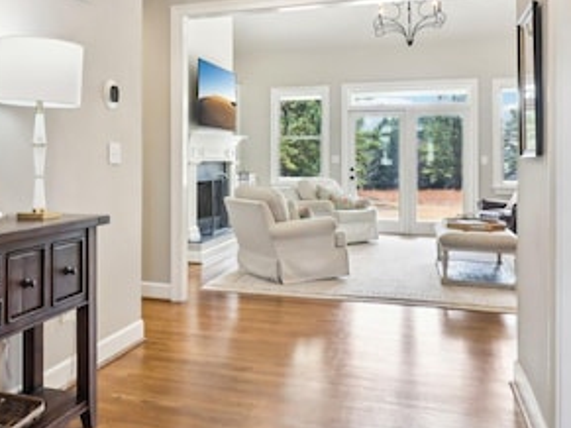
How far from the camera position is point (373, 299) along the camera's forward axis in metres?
5.06

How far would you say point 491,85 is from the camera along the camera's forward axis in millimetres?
8951

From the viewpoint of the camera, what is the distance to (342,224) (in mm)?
7962

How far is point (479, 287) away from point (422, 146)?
13.6 ft

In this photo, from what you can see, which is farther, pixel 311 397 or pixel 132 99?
pixel 132 99

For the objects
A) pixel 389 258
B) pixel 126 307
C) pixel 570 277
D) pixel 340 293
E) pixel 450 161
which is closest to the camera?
pixel 570 277

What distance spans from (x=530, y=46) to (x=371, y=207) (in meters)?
6.13

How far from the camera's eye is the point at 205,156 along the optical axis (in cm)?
730

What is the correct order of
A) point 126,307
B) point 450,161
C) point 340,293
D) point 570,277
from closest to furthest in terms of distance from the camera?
point 570,277 < point 126,307 < point 340,293 < point 450,161

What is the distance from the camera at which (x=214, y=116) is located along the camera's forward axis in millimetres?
7328

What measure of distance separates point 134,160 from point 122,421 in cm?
164

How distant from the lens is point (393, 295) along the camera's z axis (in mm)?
5198

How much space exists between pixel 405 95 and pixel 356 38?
111 centimetres

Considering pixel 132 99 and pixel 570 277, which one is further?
pixel 132 99

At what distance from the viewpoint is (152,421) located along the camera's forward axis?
2639 millimetres

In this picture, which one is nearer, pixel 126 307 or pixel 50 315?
pixel 50 315

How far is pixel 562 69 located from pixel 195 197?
523cm

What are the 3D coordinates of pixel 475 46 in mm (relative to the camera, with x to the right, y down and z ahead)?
(2599, -2362, 8970)

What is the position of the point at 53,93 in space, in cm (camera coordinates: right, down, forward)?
(-95, -49, 235)

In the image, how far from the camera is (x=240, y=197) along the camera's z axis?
5.71m

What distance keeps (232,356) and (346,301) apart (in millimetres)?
1629

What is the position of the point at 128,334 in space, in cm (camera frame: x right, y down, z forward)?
(-96, 73, 361)

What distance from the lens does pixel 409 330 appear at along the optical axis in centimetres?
423
